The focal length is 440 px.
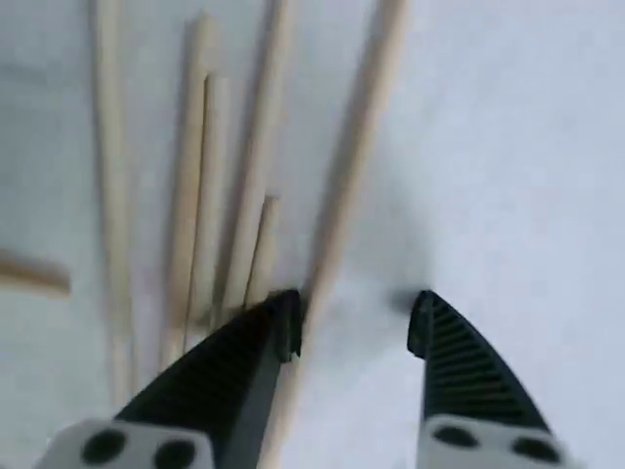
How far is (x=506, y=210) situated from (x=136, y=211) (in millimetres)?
103

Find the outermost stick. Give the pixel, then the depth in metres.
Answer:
[356,148], 0.119 metres

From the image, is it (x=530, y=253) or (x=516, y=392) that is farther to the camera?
(x=530, y=253)

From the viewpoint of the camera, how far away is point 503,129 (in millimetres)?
118

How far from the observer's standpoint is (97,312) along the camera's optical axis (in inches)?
4.96

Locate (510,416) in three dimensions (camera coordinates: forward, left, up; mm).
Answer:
(81, -34, -33)

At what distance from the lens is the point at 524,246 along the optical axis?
13.1 centimetres

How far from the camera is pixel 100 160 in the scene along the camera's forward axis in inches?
4.47

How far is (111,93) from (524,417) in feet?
0.376

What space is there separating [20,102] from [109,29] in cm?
2.8

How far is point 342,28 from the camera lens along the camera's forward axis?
0.109 m

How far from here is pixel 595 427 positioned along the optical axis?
0.506 feet

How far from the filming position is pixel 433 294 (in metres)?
0.124

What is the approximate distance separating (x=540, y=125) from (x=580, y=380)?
8.8cm

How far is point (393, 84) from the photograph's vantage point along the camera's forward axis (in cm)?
11.4

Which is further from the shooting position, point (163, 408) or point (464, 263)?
point (464, 263)

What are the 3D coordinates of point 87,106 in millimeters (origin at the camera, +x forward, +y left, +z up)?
(109, 58, 32)
